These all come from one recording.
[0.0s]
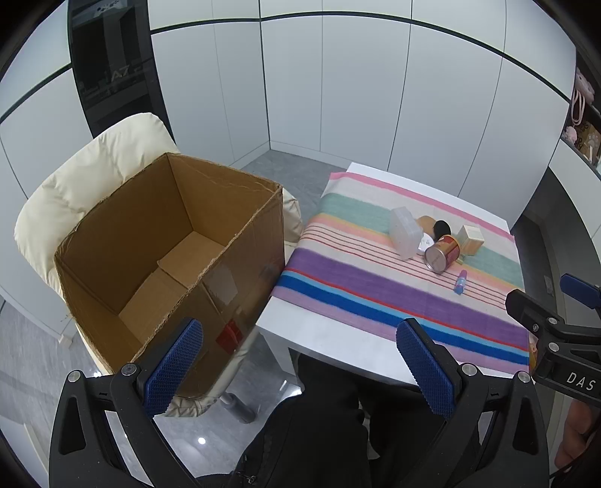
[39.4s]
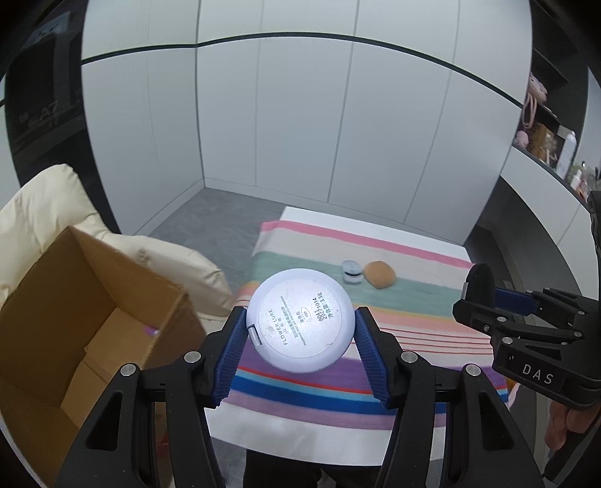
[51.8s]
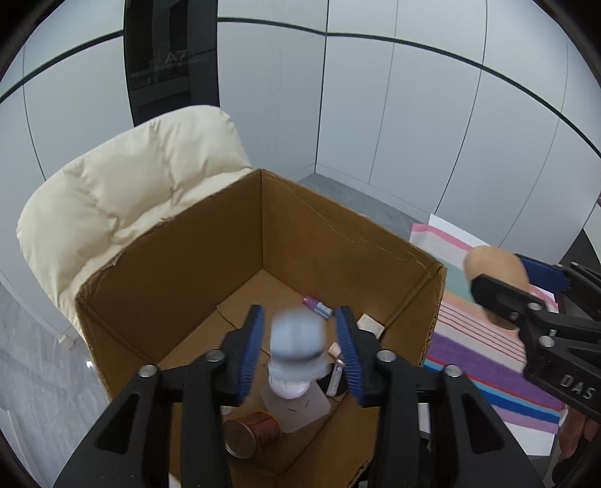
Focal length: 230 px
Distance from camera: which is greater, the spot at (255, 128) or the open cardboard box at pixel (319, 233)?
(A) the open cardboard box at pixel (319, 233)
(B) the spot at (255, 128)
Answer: B
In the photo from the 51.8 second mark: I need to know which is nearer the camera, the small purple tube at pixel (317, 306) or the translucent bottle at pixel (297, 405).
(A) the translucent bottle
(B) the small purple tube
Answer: A
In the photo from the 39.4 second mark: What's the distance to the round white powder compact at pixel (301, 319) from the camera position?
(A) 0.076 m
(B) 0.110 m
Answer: B
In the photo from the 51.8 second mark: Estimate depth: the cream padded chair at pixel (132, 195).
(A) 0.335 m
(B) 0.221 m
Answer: A
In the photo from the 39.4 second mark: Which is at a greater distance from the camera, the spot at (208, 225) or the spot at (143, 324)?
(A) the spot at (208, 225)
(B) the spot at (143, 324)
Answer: A
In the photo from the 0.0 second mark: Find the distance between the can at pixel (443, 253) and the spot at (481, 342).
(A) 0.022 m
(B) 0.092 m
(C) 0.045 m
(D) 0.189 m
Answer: D
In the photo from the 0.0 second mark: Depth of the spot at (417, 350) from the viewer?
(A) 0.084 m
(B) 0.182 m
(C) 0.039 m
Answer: A
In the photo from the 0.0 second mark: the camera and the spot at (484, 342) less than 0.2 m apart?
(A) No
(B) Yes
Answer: A
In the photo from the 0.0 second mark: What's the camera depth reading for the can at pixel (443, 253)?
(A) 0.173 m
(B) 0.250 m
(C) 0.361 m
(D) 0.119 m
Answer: C
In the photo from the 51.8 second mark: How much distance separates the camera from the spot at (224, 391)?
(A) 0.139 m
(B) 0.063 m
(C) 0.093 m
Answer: B
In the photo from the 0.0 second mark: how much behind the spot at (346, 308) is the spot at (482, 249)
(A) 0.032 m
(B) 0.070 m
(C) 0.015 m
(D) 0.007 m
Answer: B
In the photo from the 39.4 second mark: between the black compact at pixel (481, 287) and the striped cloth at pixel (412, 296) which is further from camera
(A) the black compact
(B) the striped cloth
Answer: B
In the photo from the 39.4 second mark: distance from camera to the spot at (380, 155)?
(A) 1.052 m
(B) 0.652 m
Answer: A
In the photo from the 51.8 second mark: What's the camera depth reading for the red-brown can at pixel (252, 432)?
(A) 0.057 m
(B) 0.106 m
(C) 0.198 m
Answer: C
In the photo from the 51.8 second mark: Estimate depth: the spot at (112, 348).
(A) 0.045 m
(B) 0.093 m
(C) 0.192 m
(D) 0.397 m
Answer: C
